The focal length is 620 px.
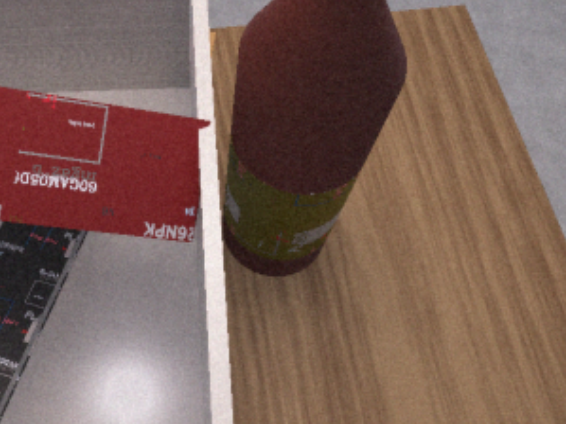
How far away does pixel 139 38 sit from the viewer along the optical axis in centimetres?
50.8

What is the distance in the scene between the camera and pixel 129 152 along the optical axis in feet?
0.985

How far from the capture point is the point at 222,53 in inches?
23.96

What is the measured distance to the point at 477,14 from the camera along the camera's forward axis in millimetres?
1695

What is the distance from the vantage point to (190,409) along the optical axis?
46.4 cm

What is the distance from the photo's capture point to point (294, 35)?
0.944 feet
